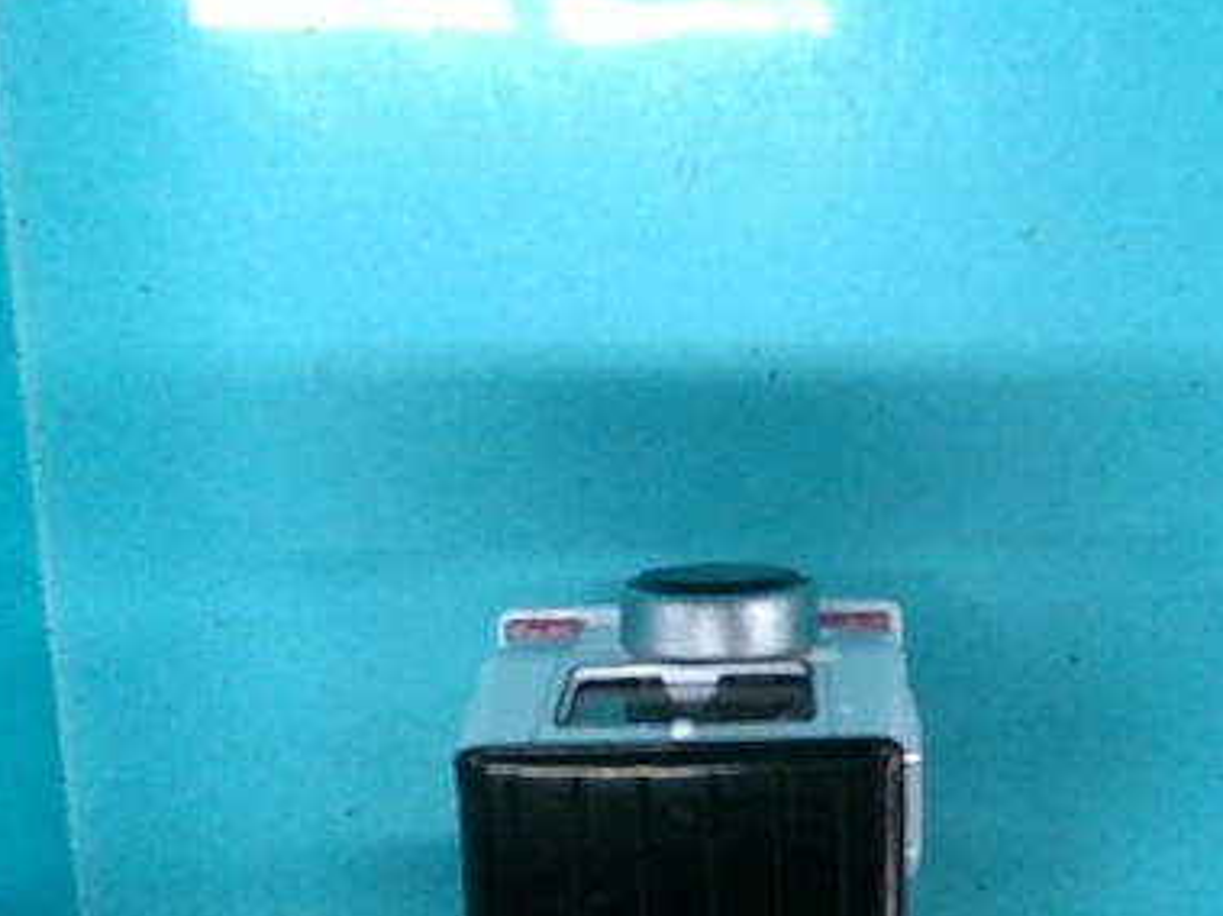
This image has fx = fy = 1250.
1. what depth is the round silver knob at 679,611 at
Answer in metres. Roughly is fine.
I'd say 0.13 m.
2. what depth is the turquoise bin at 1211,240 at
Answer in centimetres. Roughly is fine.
That's 19 cm.
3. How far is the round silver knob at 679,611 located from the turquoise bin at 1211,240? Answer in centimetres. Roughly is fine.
11 cm
